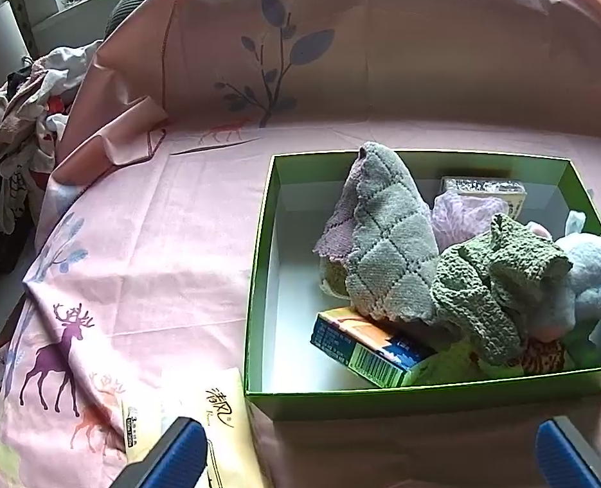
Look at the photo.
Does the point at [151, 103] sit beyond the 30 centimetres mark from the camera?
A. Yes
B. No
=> A.
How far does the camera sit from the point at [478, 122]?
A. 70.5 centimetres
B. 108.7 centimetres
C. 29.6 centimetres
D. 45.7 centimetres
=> D.
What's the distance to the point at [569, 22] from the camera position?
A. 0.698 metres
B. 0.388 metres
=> B.
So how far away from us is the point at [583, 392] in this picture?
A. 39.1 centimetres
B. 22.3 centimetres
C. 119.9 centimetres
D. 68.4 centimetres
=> B.
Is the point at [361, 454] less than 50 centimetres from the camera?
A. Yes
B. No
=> A.
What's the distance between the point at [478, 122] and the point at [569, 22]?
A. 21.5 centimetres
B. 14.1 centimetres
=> A.
